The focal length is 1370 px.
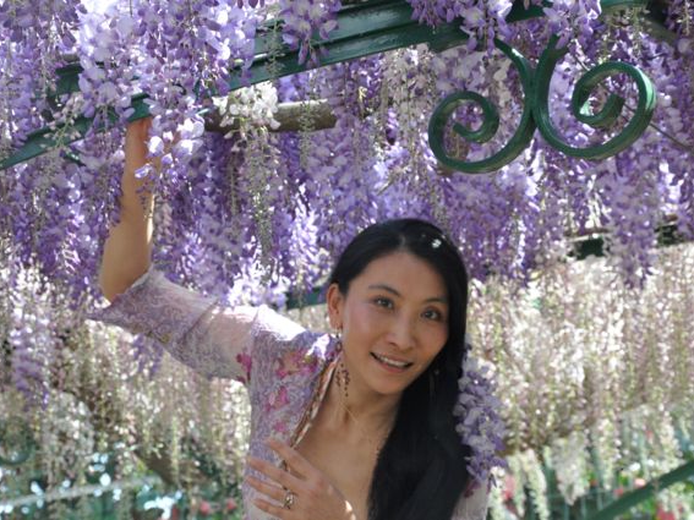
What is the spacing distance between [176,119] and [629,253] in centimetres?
180

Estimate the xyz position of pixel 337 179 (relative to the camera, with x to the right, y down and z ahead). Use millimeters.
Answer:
(-23, -189, 3223)

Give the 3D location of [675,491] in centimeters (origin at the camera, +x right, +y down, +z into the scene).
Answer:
(173, 122, 726)

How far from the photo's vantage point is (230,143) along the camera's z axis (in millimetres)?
2954

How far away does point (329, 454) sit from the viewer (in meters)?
2.41

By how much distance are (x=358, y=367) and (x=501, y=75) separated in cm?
59

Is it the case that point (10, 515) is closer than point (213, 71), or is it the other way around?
point (213, 71)

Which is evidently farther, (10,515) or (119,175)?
(10,515)

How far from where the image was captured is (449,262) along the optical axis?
2344 mm

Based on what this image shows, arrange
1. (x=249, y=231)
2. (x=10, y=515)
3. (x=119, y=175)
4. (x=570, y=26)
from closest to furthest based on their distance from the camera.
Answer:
1. (x=570, y=26)
2. (x=119, y=175)
3. (x=249, y=231)
4. (x=10, y=515)

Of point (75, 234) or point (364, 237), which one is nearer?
point (364, 237)

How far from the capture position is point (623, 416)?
6423mm

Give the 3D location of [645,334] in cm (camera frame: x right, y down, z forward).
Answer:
(114, 28, 525)

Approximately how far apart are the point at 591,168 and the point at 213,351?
111cm

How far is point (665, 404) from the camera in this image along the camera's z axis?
5.96m

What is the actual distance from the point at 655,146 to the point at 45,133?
1403 millimetres

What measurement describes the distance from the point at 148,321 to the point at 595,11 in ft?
3.16

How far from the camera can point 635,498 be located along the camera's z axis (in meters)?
6.14

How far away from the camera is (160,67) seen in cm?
218

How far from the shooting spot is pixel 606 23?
7.25ft

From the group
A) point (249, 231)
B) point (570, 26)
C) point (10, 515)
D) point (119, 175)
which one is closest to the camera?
point (570, 26)

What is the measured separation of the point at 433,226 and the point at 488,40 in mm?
407

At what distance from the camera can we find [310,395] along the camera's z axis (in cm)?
242
